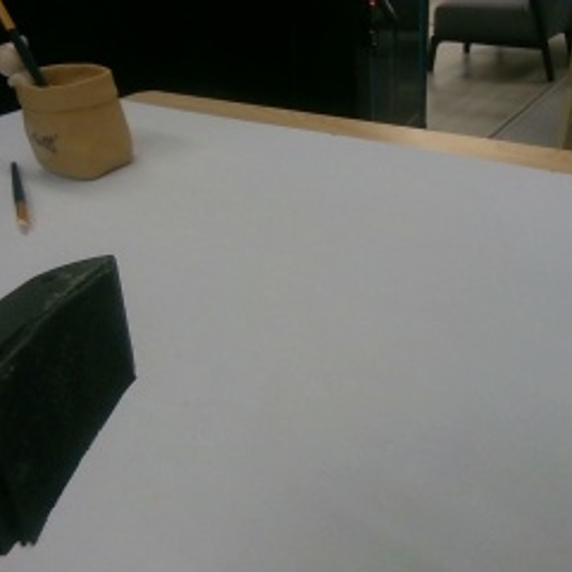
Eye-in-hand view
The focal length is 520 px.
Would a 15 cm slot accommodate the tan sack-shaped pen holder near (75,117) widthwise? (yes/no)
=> yes
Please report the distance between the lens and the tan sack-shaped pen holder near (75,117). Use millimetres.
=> 404 mm
